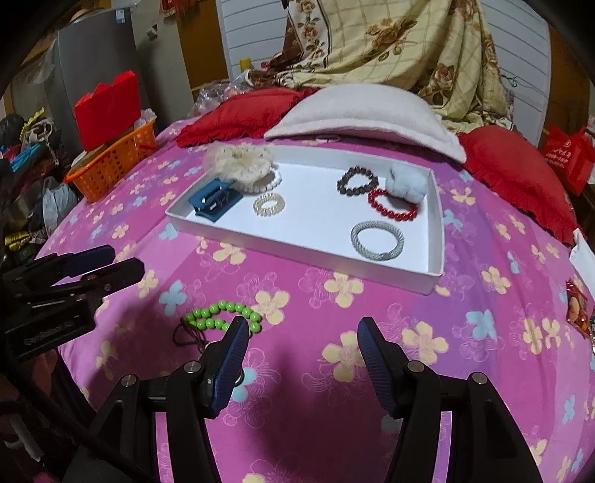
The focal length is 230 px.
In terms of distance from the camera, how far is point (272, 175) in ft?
1.094

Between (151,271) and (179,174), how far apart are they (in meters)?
0.274

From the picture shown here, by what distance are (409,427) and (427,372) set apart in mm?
27

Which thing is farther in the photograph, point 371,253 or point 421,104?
point 421,104

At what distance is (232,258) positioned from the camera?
0.814 ft

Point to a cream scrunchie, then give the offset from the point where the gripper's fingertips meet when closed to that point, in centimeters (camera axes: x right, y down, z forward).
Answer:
(238,160), offset (-9.2, -19.1, 17.9)

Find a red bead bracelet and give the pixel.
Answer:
[392, 215]

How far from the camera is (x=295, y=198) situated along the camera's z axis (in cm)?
30.5

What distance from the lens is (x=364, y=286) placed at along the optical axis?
0.211m

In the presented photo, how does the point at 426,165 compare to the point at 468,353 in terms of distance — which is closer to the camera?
the point at 468,353

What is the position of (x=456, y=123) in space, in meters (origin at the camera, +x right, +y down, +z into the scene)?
(0.633, -0.566, 0.633)

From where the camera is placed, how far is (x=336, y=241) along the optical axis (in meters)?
0.247

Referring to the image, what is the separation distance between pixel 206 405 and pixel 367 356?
7.2cm

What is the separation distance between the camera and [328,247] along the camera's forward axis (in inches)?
9.57

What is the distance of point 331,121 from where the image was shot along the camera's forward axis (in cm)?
39.7

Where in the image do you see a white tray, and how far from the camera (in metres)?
(298,256), 0.227 metres

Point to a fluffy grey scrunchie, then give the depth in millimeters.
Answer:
[404, 184], 241 millimeters

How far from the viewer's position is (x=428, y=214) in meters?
0.261

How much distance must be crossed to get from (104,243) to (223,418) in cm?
37.0

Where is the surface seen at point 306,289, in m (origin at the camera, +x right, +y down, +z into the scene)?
(0.007, 0.024, 0.214)

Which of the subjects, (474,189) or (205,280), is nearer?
(205,280)

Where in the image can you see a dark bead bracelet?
(344, 186)

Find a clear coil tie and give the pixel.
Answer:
(269, 204)
